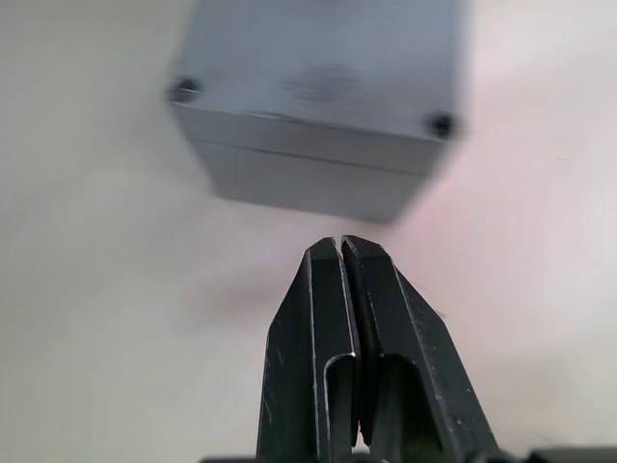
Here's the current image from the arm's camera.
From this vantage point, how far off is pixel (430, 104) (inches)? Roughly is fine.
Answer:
4 inches
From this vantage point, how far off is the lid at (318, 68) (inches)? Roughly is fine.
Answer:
4 inches
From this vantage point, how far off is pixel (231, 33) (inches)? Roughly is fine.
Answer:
4 inches
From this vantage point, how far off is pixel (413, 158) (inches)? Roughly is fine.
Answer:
4 inches
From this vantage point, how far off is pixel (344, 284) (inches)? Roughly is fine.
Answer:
3 inches
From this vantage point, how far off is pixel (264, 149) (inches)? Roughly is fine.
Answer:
4 inches
